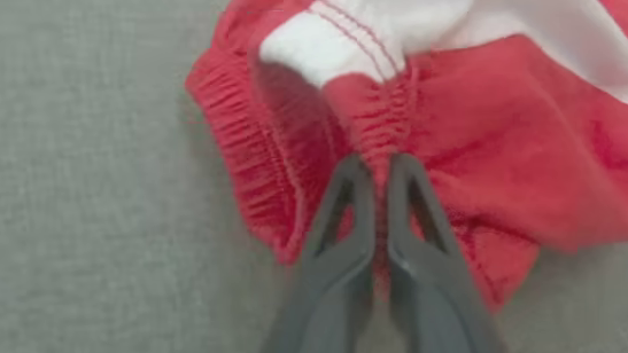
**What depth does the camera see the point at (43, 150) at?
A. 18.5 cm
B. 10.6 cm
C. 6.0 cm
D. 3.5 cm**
A. 18.5 cm

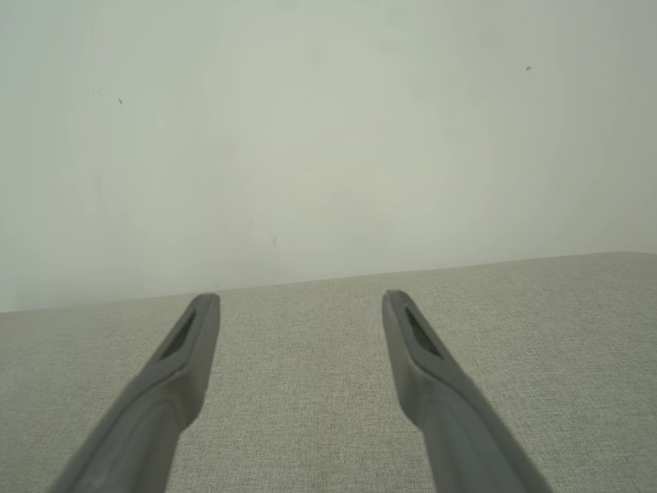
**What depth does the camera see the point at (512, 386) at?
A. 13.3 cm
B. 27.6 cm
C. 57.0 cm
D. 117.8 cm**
B. 27.6 cm

